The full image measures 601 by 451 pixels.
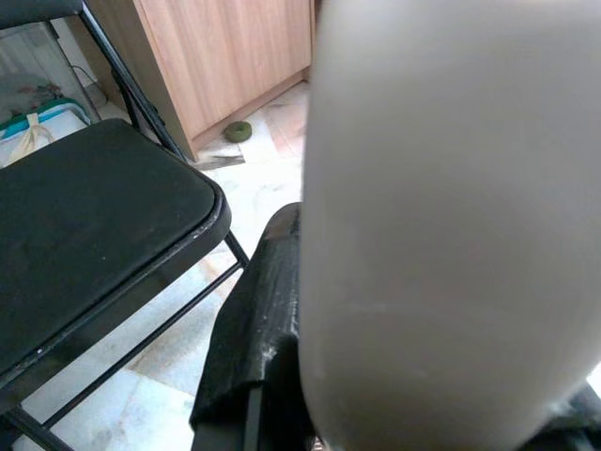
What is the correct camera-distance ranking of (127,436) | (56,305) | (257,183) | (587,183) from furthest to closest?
(257,183) > (127,436) > (56,305) > (587,183)

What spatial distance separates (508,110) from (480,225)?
0.016m

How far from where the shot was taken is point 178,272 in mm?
466

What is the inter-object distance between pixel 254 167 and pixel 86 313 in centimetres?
76.1

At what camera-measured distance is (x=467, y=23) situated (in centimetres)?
5.2

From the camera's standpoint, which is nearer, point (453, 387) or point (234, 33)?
point (453, 387)

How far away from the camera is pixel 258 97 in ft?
4.190

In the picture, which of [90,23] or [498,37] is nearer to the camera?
[498,37]

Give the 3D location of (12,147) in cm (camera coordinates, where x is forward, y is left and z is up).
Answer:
(87.1, 66.3, 16.6)

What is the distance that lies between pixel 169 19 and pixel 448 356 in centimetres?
104.8

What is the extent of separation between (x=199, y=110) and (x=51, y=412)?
2.698ft

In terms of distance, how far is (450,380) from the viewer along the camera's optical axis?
62mm

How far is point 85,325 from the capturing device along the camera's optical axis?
40.3cm

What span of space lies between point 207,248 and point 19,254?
0.735 ft

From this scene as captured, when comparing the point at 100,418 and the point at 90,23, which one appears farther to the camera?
the point at 100,418

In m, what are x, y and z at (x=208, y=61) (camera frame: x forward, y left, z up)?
(1.066, 0.262, 0.443)

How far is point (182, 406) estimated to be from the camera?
2.371ft

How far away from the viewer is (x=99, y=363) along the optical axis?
0.779 m

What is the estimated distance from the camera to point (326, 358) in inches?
2.64

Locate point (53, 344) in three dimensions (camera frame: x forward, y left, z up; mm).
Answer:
(388, 255, -128)

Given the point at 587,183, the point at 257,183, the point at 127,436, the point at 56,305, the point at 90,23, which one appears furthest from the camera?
the point at 257,183

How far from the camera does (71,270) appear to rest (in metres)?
0.437

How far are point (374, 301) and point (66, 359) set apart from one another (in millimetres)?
452
